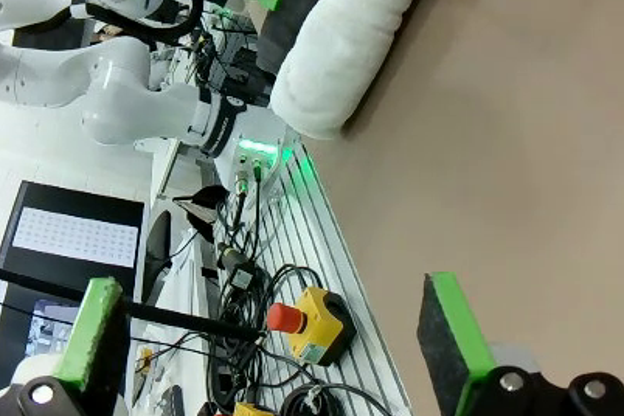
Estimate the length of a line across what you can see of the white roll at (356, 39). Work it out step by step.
Real span ~ 8.4 cm
Opposite edges: (309, 14), (385, 55)
Span in pixels = sqrt((385 - 309)**2 + (55 - 14)**2) = 86 px
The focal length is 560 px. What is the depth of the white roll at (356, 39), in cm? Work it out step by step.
Depth = focal length * real span / span in pixels = 560 * 8.4 / 86 = 54.7 cm
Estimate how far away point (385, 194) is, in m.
0.475
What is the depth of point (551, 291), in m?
0.282
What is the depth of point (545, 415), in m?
0.099
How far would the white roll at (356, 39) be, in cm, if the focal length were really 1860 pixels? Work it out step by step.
Depth = focal length * real span / span in pixels = 1860 * 8.4 / 86 = 181.7 cm
